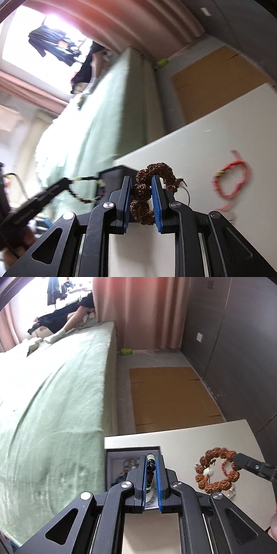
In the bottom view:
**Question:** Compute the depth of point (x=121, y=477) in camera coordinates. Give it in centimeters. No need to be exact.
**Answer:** 24 cm

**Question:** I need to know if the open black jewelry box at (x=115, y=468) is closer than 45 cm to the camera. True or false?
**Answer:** True

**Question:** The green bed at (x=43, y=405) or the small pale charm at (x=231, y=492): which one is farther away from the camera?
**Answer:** The green bed

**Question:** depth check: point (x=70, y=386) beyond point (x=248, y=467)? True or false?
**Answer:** True

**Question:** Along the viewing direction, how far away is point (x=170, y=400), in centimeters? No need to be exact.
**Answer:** 99 cm

